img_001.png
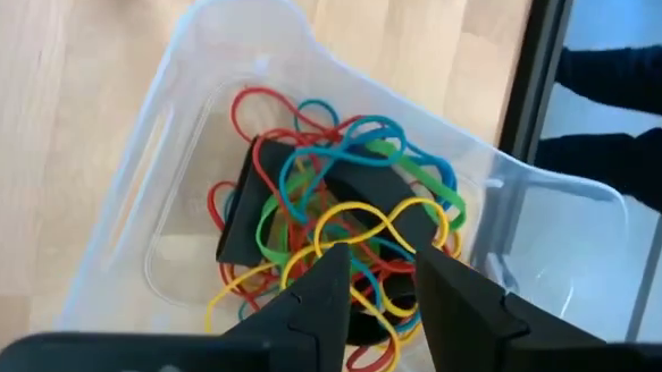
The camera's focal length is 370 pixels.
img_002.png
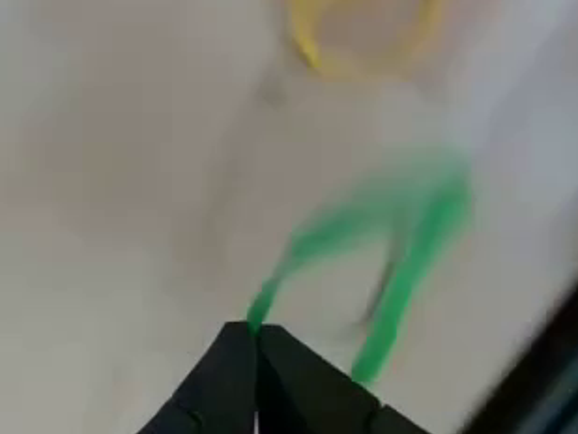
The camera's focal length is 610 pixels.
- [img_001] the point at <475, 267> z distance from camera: 24 cm.
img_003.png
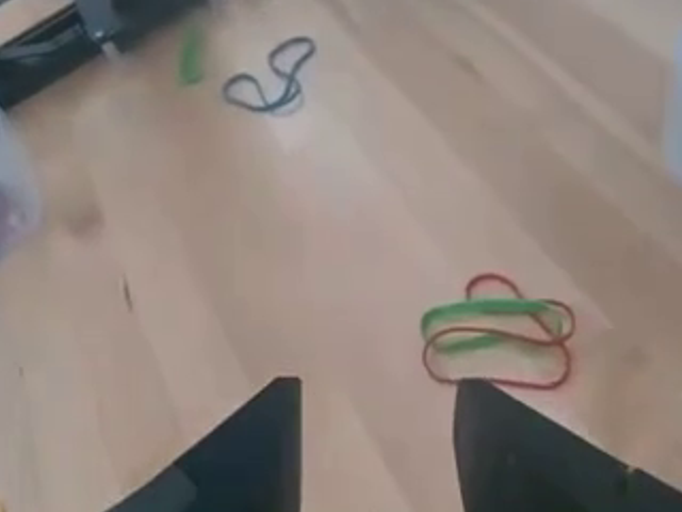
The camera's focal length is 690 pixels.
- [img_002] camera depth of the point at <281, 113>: 12 cm.
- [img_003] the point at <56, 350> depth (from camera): 46 cm.
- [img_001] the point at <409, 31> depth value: 20 cm.
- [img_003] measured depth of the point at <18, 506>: 40 cm.
